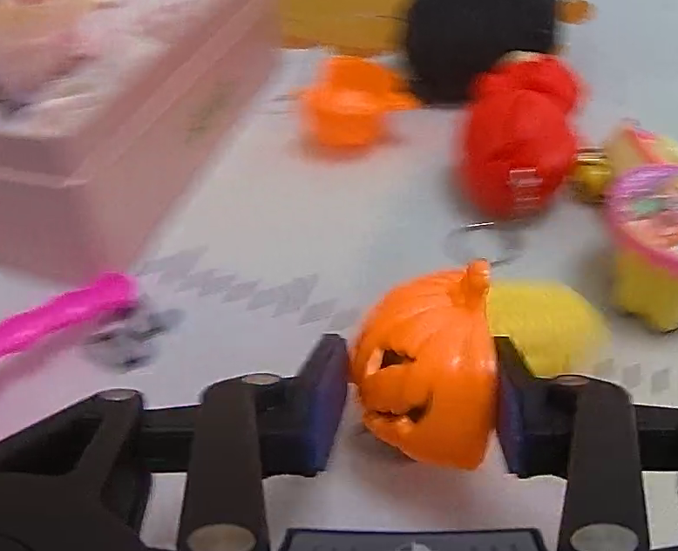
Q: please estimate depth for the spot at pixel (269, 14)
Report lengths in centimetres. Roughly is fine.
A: 32 centimetres
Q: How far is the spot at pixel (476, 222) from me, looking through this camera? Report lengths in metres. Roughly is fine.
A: 0.26 metres
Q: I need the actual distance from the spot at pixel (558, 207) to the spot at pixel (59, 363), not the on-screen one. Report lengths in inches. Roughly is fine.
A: 8 inches
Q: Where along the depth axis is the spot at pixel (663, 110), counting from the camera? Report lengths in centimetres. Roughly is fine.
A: 30 centimetres
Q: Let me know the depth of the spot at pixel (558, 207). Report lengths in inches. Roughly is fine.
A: 10 inches
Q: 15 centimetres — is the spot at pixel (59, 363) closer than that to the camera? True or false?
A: false
